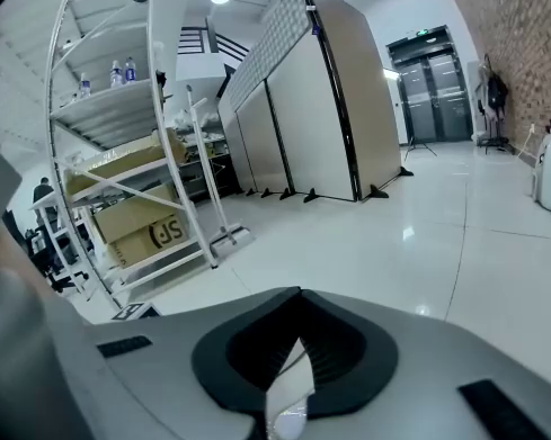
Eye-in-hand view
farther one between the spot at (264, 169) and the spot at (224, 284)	The spot at (264, 169)
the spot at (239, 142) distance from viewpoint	260.0 cm
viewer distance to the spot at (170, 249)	80.9 cm
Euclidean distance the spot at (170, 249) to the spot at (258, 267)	45.2 cm
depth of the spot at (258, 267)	79.7 cm
